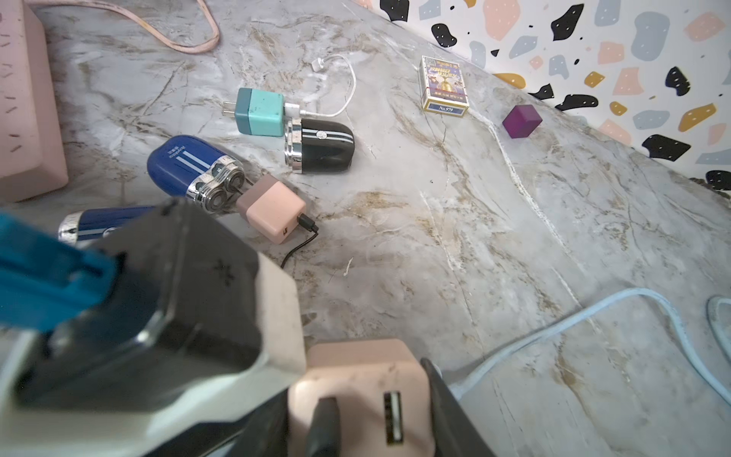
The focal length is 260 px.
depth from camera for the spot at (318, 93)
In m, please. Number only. 0.327
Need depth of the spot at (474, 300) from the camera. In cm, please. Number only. 24.1
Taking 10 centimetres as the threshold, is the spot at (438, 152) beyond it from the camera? yes
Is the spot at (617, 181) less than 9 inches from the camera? no
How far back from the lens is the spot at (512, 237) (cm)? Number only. 28.2
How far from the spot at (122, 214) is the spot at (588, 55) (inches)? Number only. 23.6
